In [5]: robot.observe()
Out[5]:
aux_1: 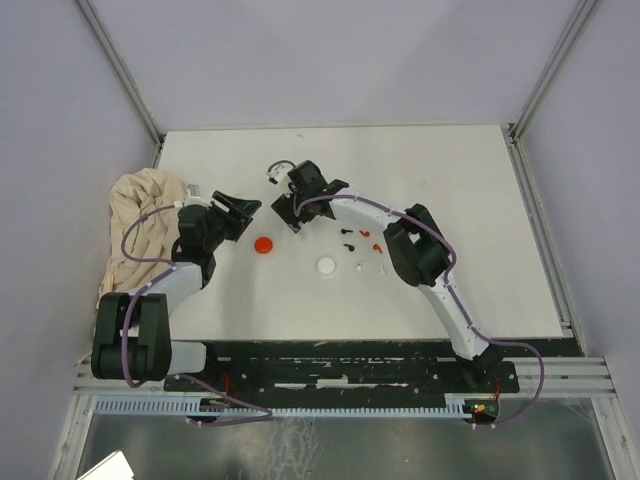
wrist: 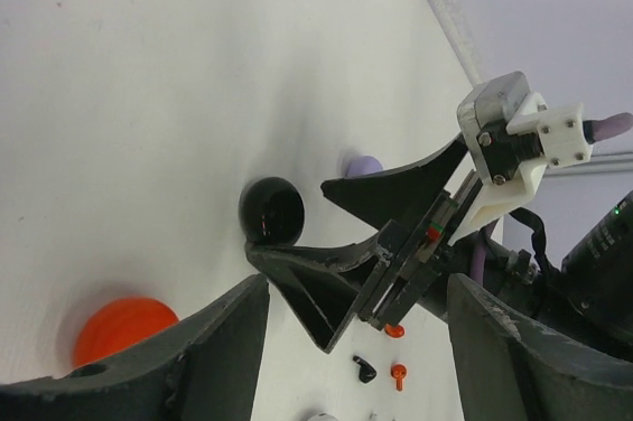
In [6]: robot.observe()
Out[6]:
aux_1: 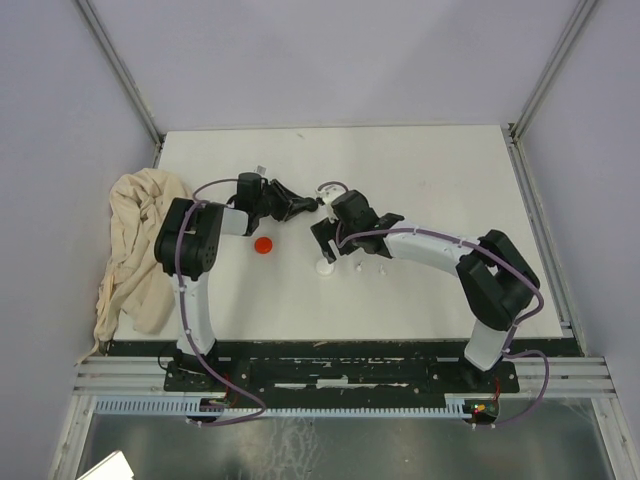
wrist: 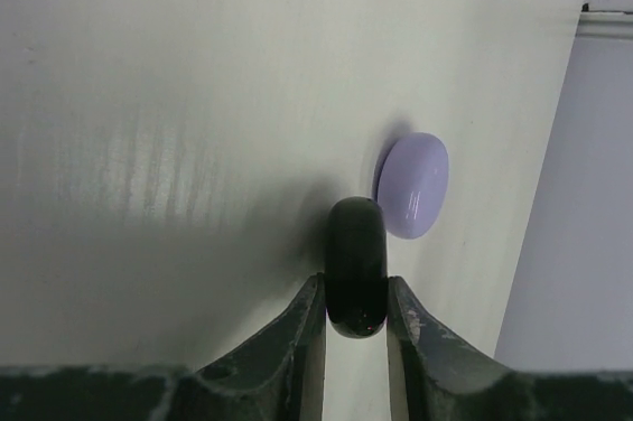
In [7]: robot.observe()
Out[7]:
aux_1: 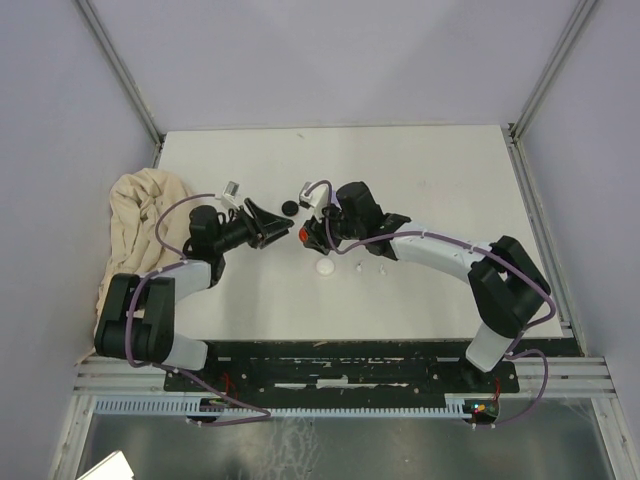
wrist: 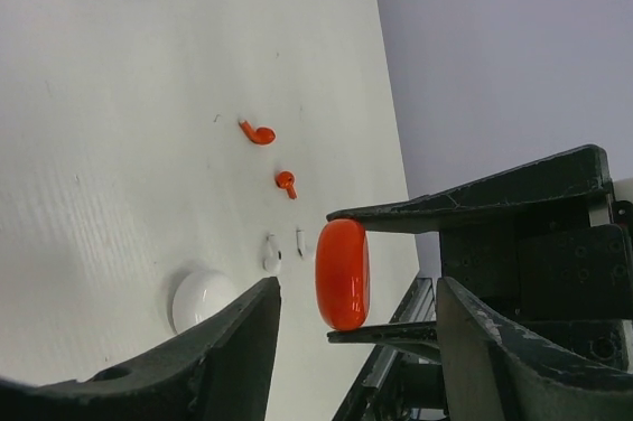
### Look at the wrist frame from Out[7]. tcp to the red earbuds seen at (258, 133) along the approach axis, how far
203 mm

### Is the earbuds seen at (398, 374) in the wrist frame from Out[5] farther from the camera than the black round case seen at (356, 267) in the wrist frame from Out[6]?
yes

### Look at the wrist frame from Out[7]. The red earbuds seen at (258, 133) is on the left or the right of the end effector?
left

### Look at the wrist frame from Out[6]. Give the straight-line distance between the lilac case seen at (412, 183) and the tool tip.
56 mm

